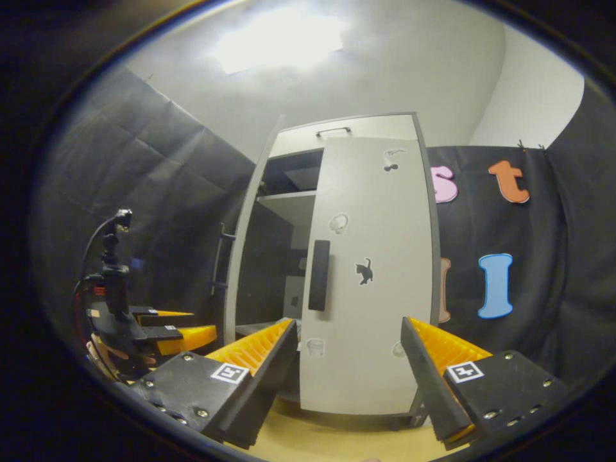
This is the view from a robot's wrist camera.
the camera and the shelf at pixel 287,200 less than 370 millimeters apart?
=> Nope.
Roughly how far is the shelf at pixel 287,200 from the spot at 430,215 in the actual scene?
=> 398 millimeters.
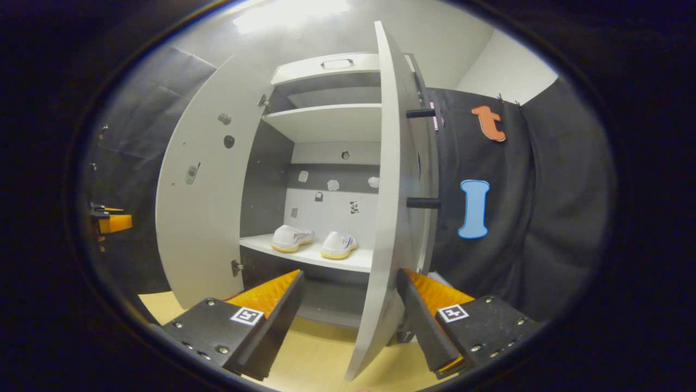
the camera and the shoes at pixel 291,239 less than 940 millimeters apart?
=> Yep.
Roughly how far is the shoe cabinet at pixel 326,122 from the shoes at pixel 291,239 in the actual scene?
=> 406 millimeters.
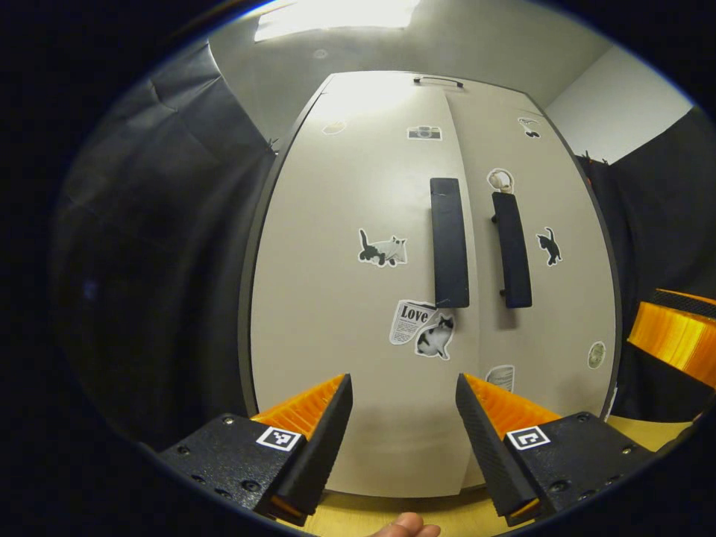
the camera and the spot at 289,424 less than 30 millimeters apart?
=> Nope.
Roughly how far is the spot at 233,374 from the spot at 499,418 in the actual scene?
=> 885 millimeters.
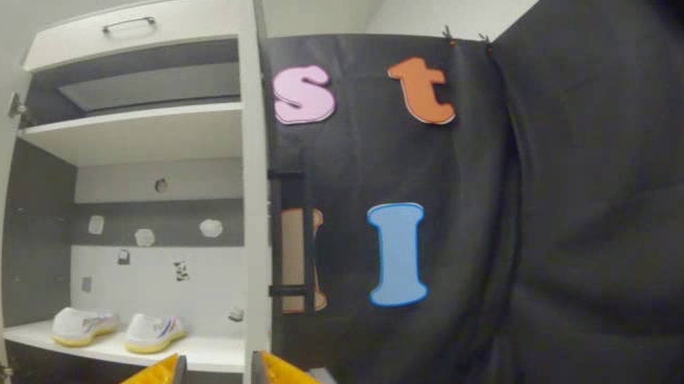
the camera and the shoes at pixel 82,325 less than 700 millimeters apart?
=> Yep.
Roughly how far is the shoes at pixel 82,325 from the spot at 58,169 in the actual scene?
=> 433 millimeters.
